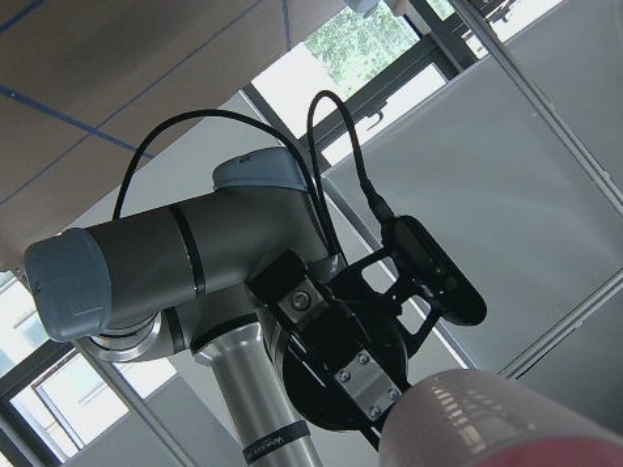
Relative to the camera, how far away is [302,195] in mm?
534

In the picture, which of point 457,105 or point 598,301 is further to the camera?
point 457,105

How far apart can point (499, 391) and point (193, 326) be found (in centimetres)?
57.6

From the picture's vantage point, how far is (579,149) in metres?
1.40

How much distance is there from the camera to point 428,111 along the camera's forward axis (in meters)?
2.68

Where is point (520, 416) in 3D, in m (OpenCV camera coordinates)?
(0.051, 0.045, 0.148)

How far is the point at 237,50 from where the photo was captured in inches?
45.06

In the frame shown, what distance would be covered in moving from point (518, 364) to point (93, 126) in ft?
3.46

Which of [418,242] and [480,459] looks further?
[418,242]

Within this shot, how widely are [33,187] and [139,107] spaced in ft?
0.72

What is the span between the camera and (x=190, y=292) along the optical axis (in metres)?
0.49

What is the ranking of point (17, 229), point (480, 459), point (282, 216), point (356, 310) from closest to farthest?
point (480, 459)
point (356, 310)
point (282, 216)
point (17, 229)

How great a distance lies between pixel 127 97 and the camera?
98.3cm

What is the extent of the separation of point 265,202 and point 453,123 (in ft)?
7.62

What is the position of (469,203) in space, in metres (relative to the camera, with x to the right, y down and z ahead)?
(0.705, -0.135, 2.686)

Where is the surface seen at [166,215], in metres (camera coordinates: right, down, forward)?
(-0.114, -0.015, 0.487)

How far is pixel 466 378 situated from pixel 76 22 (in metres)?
0.66

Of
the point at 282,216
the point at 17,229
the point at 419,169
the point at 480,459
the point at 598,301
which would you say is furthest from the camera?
the point at 419,169

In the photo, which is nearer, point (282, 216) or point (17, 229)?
point (282, 216)

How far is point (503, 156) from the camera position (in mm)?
2689

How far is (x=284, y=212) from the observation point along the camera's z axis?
1.686 feet

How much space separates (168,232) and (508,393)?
0.36m

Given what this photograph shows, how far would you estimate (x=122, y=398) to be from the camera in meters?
1.38
